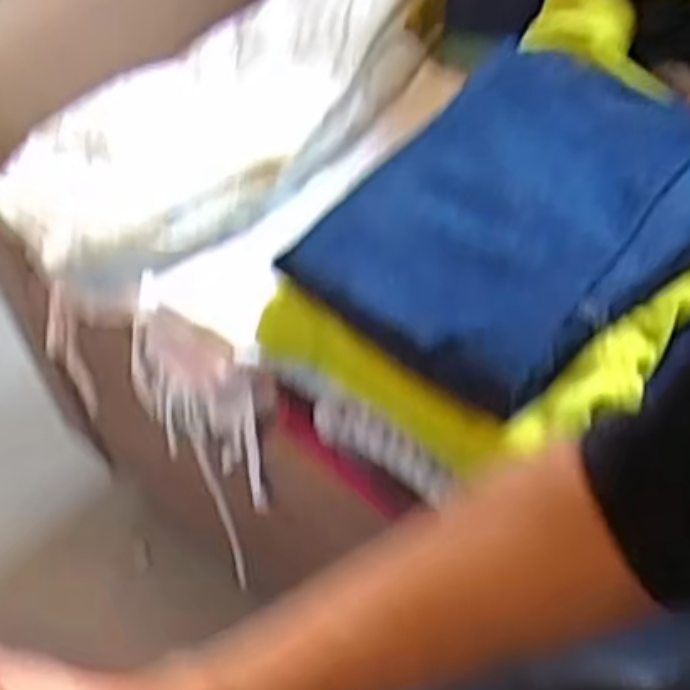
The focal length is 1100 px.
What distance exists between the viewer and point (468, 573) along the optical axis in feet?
1.500

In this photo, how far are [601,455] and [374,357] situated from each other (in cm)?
22.6

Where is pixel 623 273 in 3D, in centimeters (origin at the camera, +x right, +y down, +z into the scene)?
(16.8, -4.3, 66.0)

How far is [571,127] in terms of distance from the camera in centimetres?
78.0

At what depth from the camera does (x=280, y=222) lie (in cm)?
92.4

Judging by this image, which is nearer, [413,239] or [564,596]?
[564,596]

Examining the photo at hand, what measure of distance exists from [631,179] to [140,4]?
1.981 ft

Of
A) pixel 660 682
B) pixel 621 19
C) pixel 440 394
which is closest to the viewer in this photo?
pixel 660 682

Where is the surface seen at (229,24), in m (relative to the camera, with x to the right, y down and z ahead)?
(-0.097, -0.270, 0.981)

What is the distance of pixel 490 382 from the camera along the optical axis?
639mm

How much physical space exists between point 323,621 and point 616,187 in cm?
37.8

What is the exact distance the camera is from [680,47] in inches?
32.57

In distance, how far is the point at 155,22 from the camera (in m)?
1.165

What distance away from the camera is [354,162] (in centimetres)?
96.8

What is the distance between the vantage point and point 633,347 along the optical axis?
650 millimetres

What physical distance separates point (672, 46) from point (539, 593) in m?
0.518

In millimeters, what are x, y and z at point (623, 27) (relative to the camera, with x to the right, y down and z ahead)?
(202, -228, 815)

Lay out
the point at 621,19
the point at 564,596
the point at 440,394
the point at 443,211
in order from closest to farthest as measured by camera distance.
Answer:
the point at 564,596, the point at 440,394, the point at 443,211, the point at 621,19

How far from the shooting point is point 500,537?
1.496 ft

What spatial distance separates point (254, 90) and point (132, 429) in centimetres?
32.8

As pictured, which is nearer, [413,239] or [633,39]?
[413,239]

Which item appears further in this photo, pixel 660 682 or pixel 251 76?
pixel 251 76

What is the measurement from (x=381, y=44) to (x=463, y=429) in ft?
1.561
